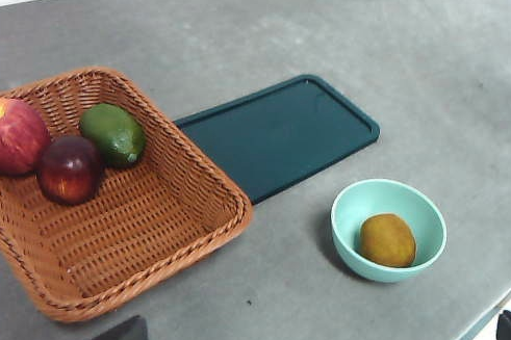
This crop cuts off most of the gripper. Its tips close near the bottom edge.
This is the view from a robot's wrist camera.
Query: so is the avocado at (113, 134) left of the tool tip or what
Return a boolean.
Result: true
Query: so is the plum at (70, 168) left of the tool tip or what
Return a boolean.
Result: true
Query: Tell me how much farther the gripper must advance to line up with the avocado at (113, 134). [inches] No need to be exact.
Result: It's 15 inches.
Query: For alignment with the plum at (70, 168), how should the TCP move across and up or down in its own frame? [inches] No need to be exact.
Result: Move the gripper 10 inches left and 2 inches down.
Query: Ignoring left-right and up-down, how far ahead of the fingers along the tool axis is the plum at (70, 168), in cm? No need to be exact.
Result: 33 centimeters ahead.
